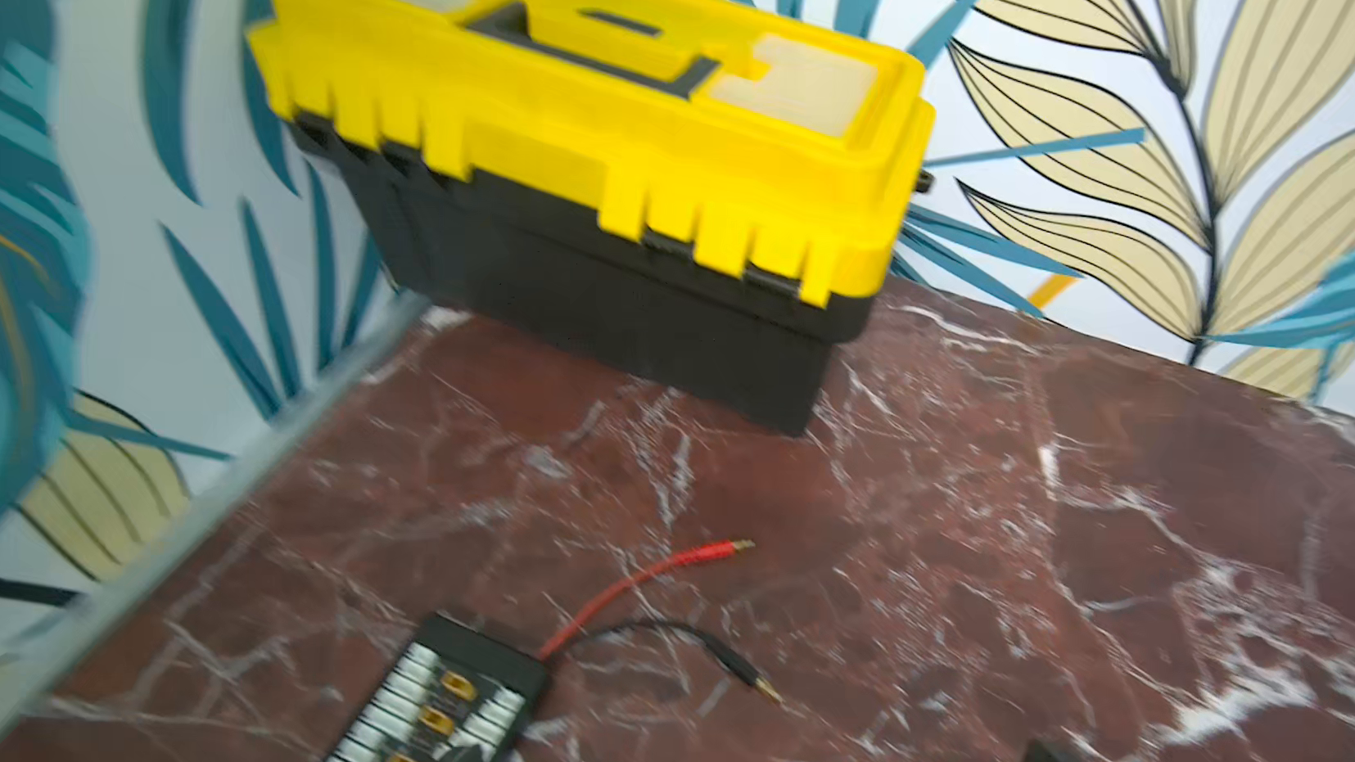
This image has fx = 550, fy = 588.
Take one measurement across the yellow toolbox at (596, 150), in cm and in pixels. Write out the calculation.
Real size ~ 35.1 cm
Opposite edges: (260, 25), (889, 260)
Size in pixels = sqrt((889 - 260)**2 + (260 - 25)**2) = 671 px
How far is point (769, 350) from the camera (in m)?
0.323
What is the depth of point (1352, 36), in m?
0.341
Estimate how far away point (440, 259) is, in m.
0.370
